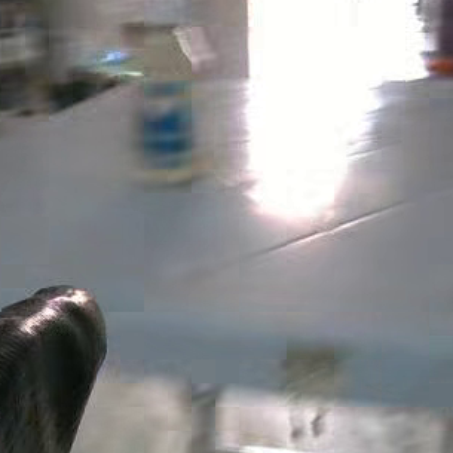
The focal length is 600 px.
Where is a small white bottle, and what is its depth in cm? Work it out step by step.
Pixel: (168, 66)
Endpoints: (139, 88), (191, 88)
Size in the image = 191 − 139 = 52 px
Actual size ≈ 3.9 cm
Distance = focal length × actual size / size in the image = 600 × 3.9 / 52 = 45.0 cm
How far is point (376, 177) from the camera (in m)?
0.493
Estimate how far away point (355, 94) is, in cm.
82.7
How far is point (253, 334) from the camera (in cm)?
28.8
